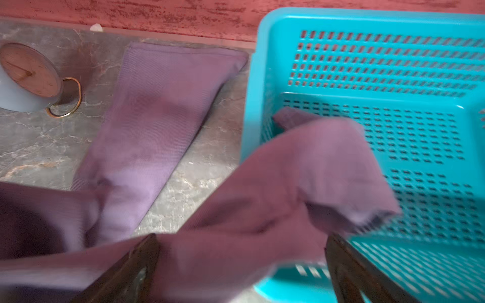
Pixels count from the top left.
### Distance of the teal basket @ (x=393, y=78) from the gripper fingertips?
About 29.7 cm.

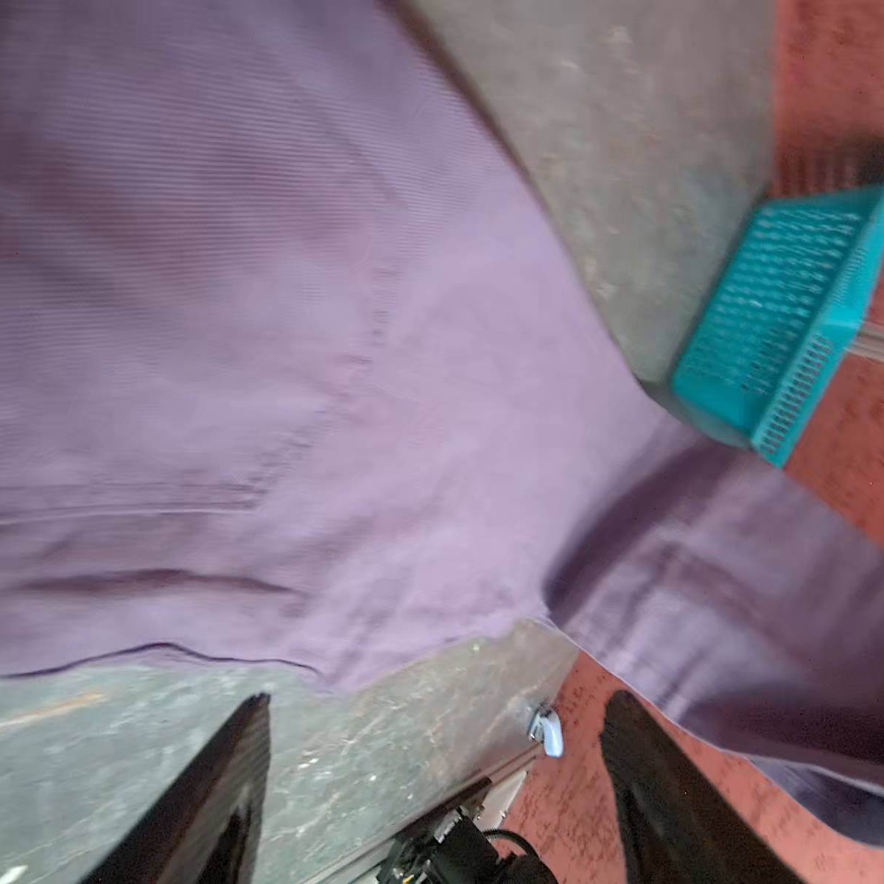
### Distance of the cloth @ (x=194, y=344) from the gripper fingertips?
About 12.2 cm.

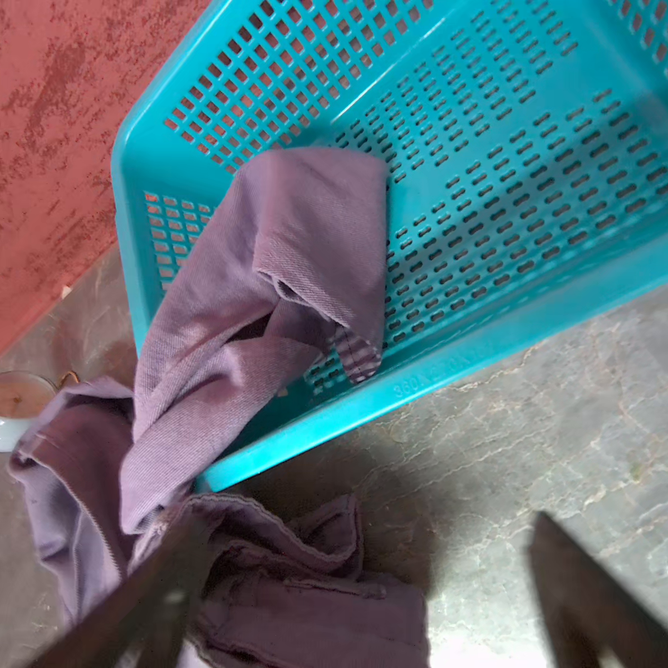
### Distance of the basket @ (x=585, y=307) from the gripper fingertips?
About 9.4 cm.

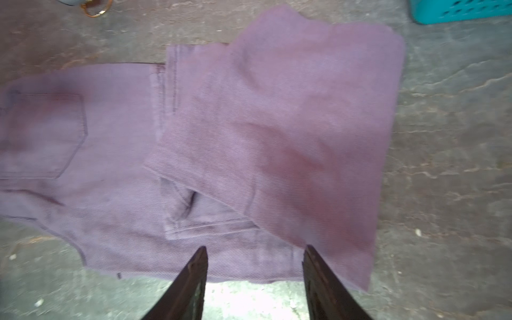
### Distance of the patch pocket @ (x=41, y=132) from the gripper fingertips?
About 38.9 cm.

